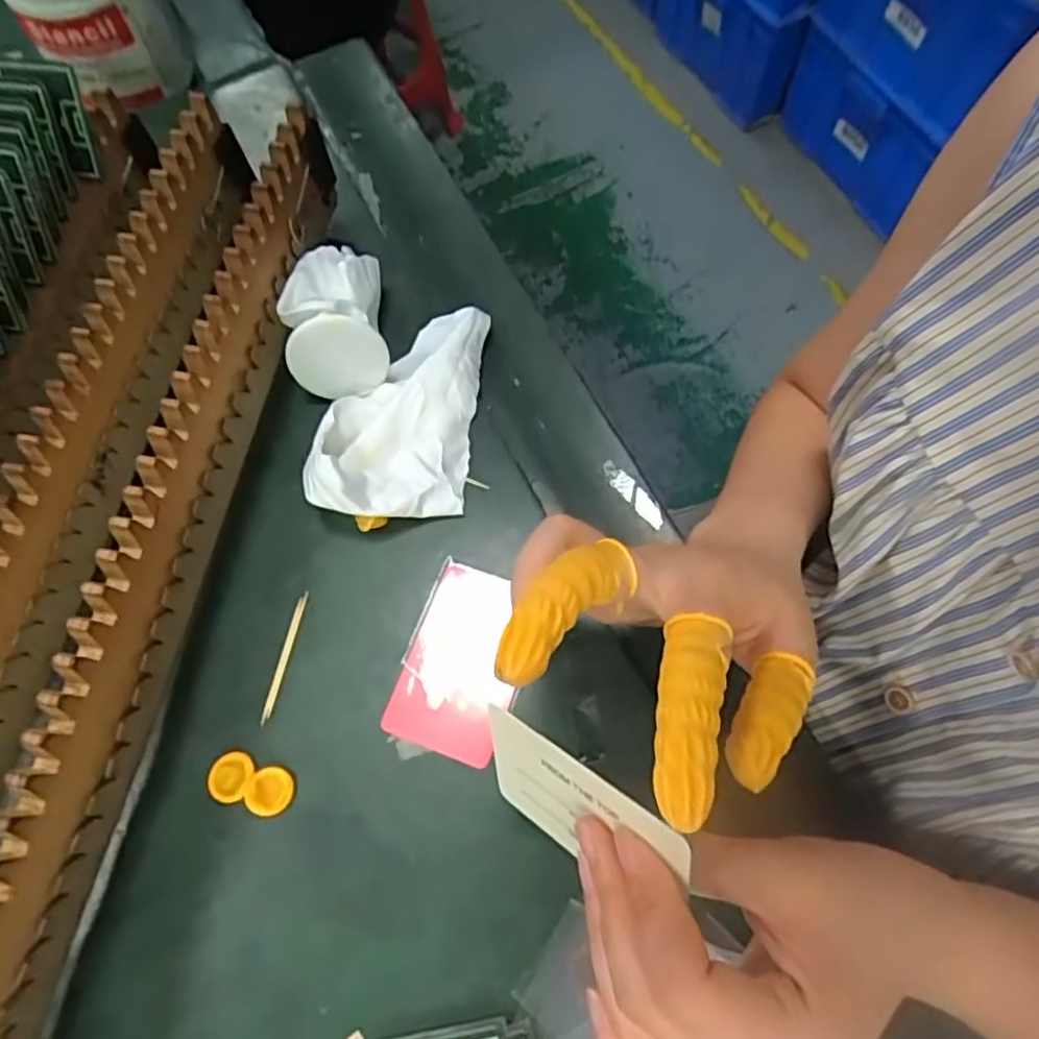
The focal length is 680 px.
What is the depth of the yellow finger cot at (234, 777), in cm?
30.7
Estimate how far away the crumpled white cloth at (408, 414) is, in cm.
36.1
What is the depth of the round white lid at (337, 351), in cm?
36.5
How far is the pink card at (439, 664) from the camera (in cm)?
32.6
